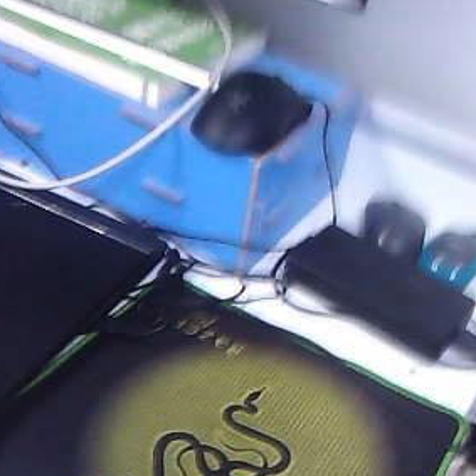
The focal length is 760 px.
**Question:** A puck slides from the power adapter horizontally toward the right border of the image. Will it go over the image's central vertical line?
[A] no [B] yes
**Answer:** [A] no

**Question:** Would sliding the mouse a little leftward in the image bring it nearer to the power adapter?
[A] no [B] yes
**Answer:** [A] no

